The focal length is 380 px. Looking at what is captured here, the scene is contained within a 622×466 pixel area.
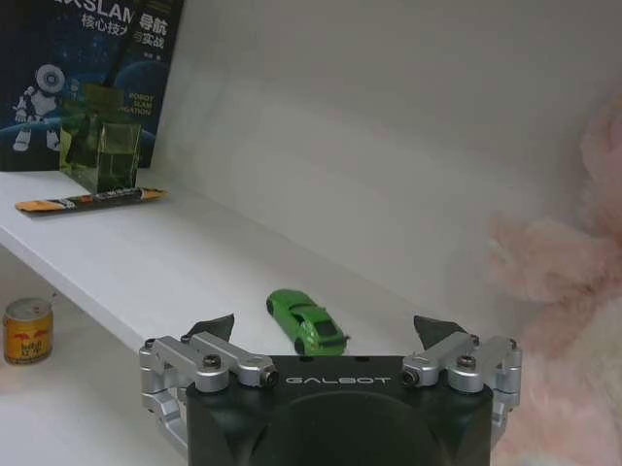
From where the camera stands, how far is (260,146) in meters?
0.469

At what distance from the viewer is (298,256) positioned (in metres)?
0.438

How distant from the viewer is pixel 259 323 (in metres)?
0.306

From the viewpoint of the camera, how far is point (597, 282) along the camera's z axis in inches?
9.69

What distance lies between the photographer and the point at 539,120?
12.83 inches

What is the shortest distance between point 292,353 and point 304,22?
1.126 feet

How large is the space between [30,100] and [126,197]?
14.3 centimetres

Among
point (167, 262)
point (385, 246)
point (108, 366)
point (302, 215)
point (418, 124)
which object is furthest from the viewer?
point (108, 366)

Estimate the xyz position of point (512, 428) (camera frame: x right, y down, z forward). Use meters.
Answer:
(0.112, 0.105, 0.205)

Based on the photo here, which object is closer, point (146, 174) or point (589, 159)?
point (589, 159)

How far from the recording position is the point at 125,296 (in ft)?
0.952

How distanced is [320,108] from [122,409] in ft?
1.755

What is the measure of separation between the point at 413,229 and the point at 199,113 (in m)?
0.318

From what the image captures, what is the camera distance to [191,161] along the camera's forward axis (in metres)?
0.530

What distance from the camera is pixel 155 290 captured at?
307 mm

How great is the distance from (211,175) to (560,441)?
1.496 ft

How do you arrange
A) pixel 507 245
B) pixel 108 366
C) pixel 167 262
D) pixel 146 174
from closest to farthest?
pixel 507 245 → pixel 167 262 → pixel 146 174 → pixel 108 366

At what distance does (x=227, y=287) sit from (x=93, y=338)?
50.3 cm

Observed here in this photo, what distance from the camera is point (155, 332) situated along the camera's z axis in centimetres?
26.5

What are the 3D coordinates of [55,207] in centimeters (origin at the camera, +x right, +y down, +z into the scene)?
(-24.3, -2.8, 36.4)

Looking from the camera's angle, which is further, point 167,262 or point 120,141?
point 120,141

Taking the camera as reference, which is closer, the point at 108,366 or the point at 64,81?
the point at 64,81

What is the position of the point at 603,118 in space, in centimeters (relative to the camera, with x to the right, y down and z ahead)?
(21.9, -8.7, 27.8)
